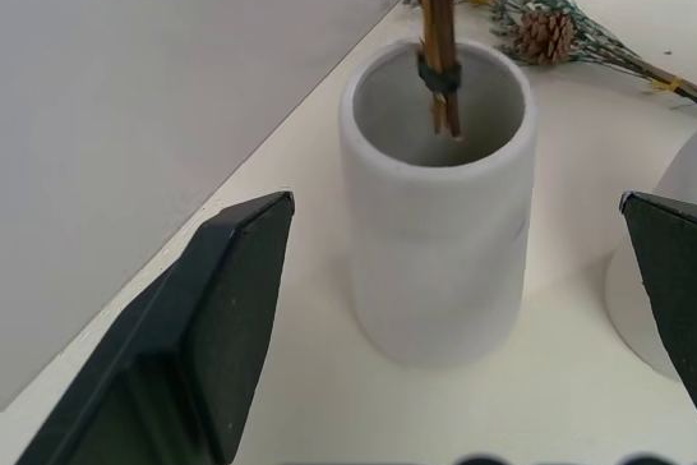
The real width of the cone located at (544, 38) is roughly 1.4 in.
